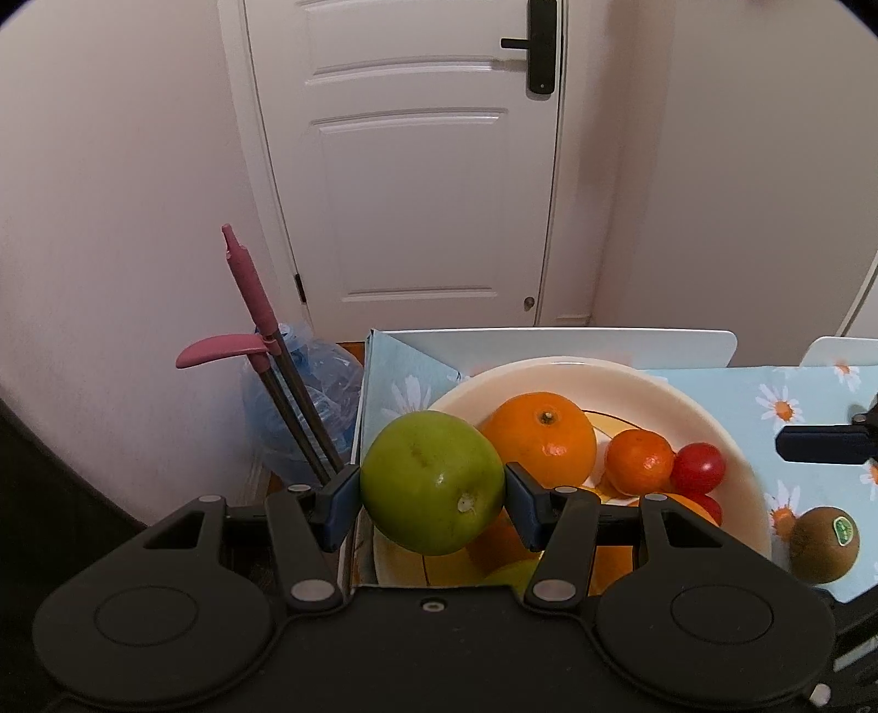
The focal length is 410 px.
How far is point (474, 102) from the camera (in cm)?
83.1
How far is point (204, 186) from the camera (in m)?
0.73
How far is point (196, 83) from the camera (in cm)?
60.0
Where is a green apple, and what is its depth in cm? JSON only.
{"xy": [431, 476], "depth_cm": 12.3}
